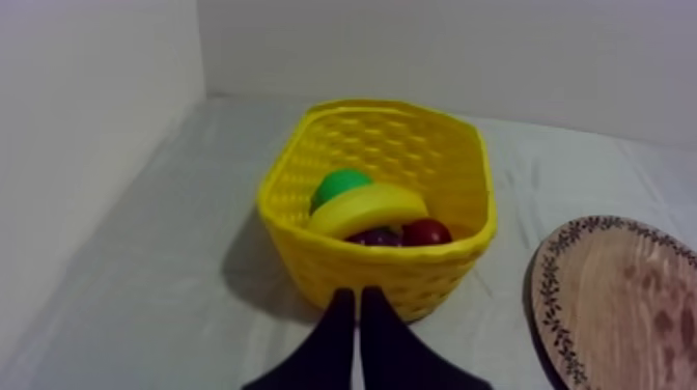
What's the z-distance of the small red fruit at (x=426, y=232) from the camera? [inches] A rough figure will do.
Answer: About 14 in
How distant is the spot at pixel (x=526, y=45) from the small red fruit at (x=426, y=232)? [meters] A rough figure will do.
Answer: About 0.42 m
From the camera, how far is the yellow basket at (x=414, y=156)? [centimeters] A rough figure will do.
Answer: About 45 cm
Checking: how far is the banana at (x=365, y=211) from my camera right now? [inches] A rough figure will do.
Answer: About 13 in
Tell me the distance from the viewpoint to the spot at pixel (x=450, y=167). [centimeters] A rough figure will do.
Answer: About 41 cm
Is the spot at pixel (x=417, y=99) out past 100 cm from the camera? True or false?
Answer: False
